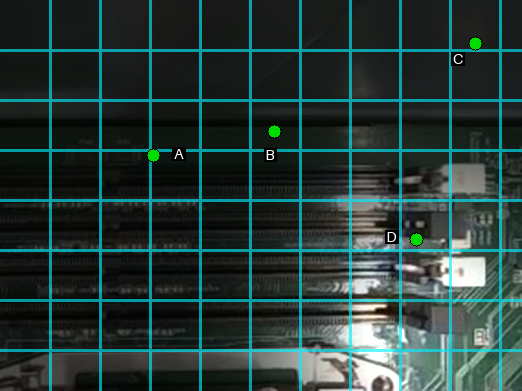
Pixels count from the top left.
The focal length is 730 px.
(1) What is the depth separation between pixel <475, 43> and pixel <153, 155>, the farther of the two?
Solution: My estimate is 62 mm.
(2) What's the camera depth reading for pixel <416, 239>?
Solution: Estimated at 176 mm.
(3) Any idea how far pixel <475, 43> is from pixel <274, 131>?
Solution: 68 mm
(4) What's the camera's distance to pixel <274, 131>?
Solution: 170 mm from the camera.
